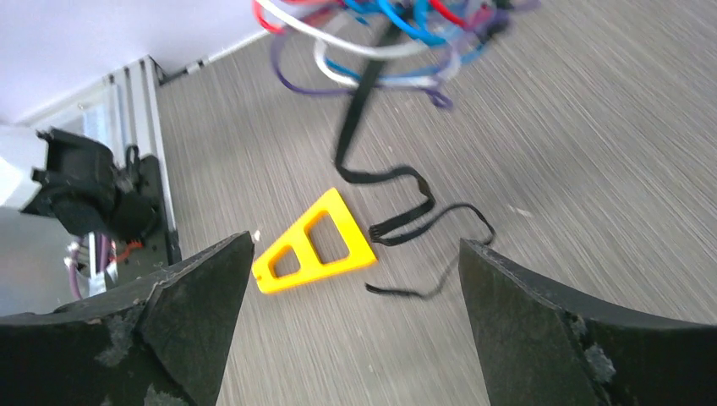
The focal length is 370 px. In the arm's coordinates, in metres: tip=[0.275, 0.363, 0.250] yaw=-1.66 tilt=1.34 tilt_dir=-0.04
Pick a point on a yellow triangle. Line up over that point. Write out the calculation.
Yellow triangle: pixel (330, 206)
Going straight down, the gripper lands at: (408, 324)
Error right in the image ≈ -0.078 m
Error up in the image ≈ 0.125 m
Image right, in the arm's axes = (cos(yaw), sin(yaw)) = (cos(-1.66), sin(-1.66)) = (-0.089, -0.996)
Image up, in the arm's axes = (-sin(yaw), cos(yaw)) = (0.996, -0.089)
Move = error right × image right + error up × image up = -0.078 × (-0.089, -0.996) + 0.125 × (0.996, -0.089) = (0.131, 0.067) m
New position = tip + move = (0.275, 0.363) + (0.131, 0.067) = (0.406, 0.430) m
Distance to move = √(0.131² + 0.067²) = 0.147 m
Lined up to begin with (within 0.02 m)? 0.147 ≥ 0.02, so no
